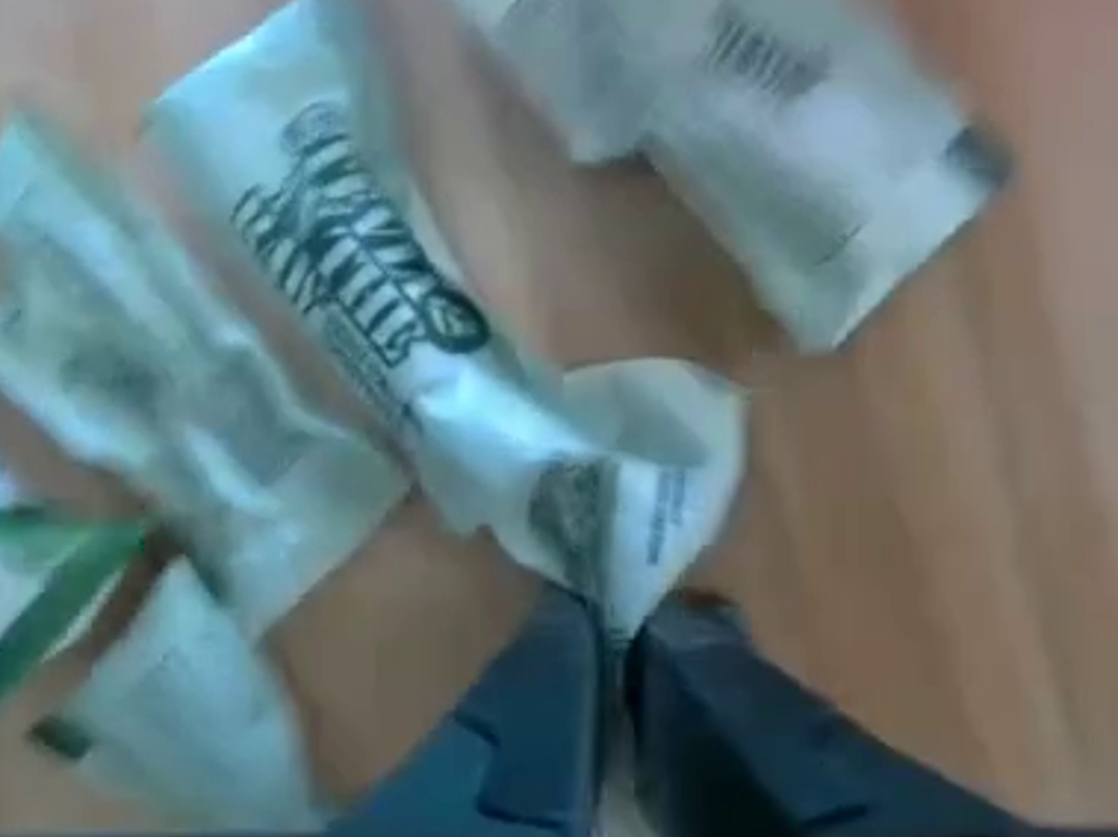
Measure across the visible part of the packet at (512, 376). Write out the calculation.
Actual size ~ 7.8 cm
Edges: (204, 64), (692, 559)
Size in pixels = sqrt((692 - 204)**2 + (559 - 64)**2) = 695 px
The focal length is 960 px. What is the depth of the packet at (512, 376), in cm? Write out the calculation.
Distance from the camera = focal length * actual size / size in pixels = 960 * 7.8 / 695 = 10.8 cm
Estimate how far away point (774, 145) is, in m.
0.100
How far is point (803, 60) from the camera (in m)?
0.099
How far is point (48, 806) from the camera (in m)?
0.125
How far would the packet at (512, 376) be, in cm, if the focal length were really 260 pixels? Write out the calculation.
Distance from the camera = focal length * actual size / size in pixels = 260 * 7.8 / 695 = 2.9 cm
